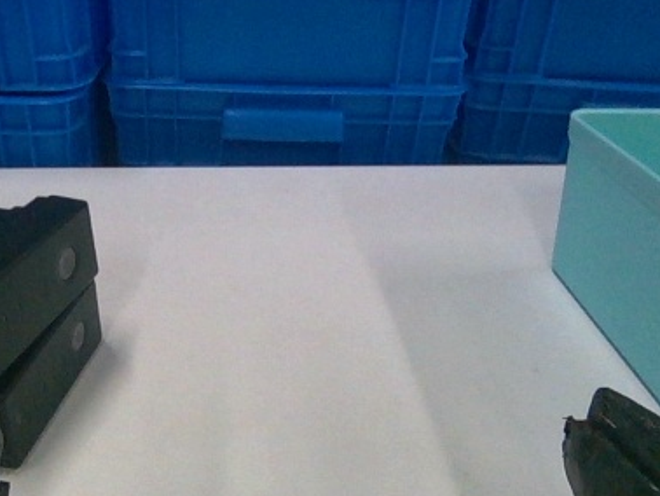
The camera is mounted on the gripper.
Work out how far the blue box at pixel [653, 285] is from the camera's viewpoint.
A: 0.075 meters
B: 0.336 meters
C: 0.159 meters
B
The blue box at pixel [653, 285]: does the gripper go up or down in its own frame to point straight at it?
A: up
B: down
B
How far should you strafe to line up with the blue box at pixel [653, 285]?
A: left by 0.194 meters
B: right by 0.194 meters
B
